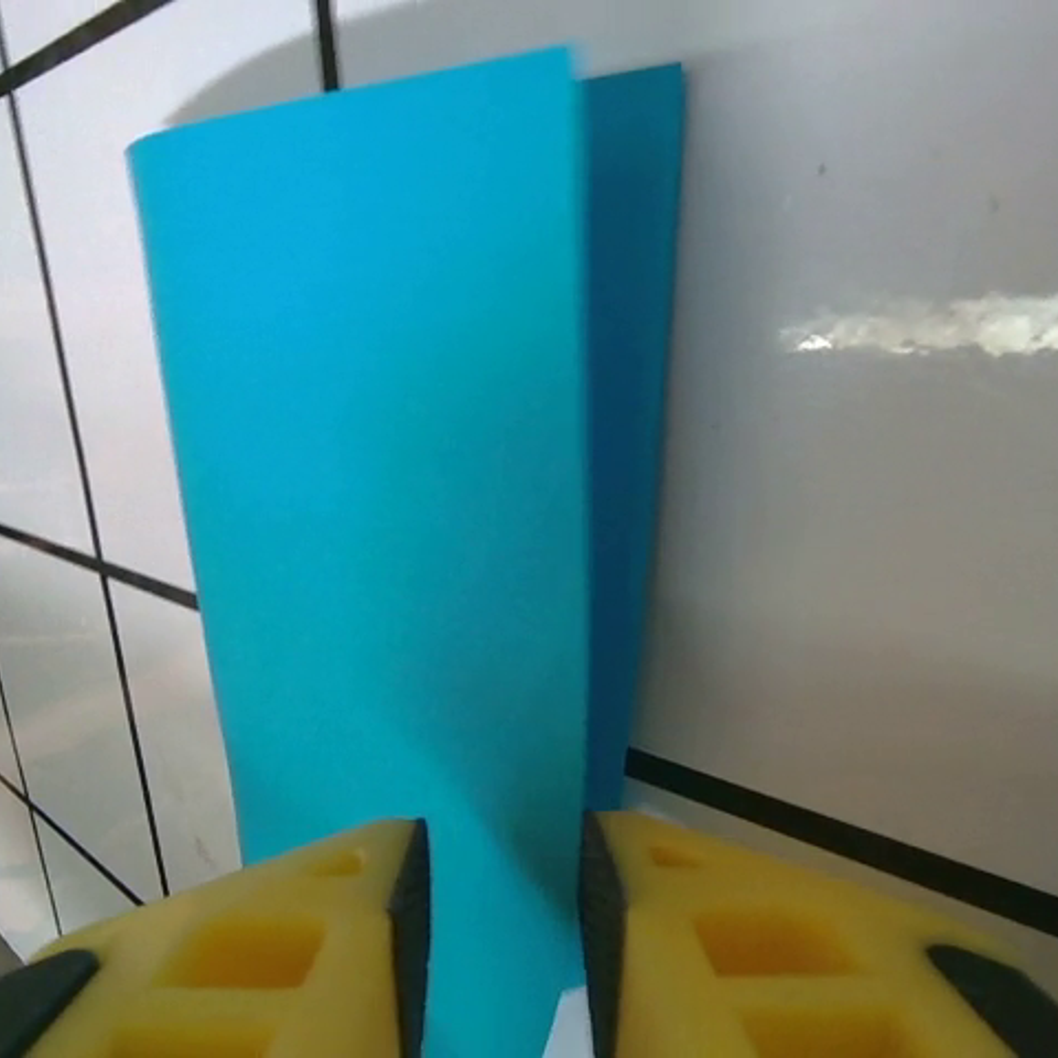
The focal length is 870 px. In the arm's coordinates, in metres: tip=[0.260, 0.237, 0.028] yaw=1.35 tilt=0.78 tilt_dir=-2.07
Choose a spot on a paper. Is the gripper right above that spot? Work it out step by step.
Paper: pixel (378, 441)
Going straight down, the gripper lands at: (572, 814)
Error right in the image ≈ -0.029 m
Error up in the image ≈ 0.042 m
Image right, in the arm's axes = (cos(yaw), sin(yaw)) = (cos(1.35), sin(1.35)) = (0.219, 0.976)
Image up, in the arm's axes = (-sin(yaw), cos(yaw)) = (-0.976, 0.219)
Move = error right · image right + error up · image up = -0.029 · (0.219, 0.976) + 0.042 · (-0.976, 0.219) = (-0.047, -0.019) m
Target = tip + move = (0.260, 0.237) + (-0.047, -0.019) = (0.213, 0.218) m
Length of the move = √((-0.047)² + (-0.019)²) = 0.051 m
Lined up (within 0.02 m)? 0.051 ≥ 0.02, so no
